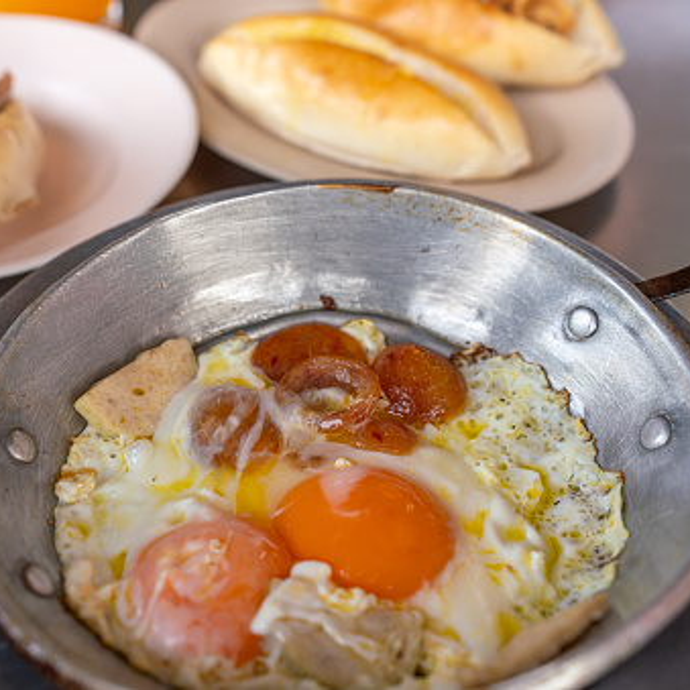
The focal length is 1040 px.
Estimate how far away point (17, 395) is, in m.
0.237
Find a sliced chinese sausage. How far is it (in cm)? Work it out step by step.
Pixel: (304, 349)
Edges: (253, 357), (357, 340)
Size in pixels = sqrt((357 - 253)**2 + (357 - 340)**2) = 105 px
Physical size ~ 2.8 cm
Depth = focal length * physical size / size in pixels = 1040 * 2.8 / 105 = 27.7 cm
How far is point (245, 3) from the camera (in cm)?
44.3
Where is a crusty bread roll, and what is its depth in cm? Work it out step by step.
Pixel: (365, 96)
Edges: (206, 47), (528, 149)
Size in pixels = sqrt((528 - 206)**2 + (149 - 47)**2) = 338 px
Physical size ~ 11.7 cm
Depth = focal length * physical size / size in pixels = 1040 * 11.7 / 338 = 36.0 cm
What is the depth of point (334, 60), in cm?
36.4
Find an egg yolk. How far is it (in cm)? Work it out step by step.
Pixel: (369, 530)
Edges: (279, 505), (452, 552)
Size in pixels = sqrt((452 - 279)**2 + (552 - 505)**2) = 179 px
Physical size ~ 4.0 cm
Depth = focal length * physical size / size in pixels = 1040 * 4.0 / 179 = 23.2 cm
